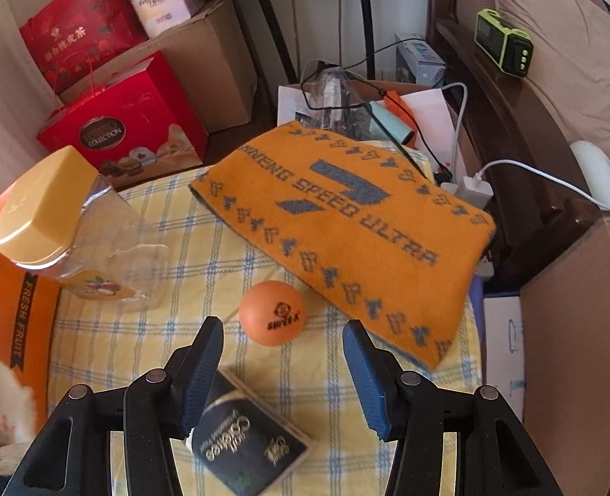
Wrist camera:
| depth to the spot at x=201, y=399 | 7.9 cm |
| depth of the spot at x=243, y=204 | 21.2 cm |
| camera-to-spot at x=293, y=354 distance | 16.4 cm |
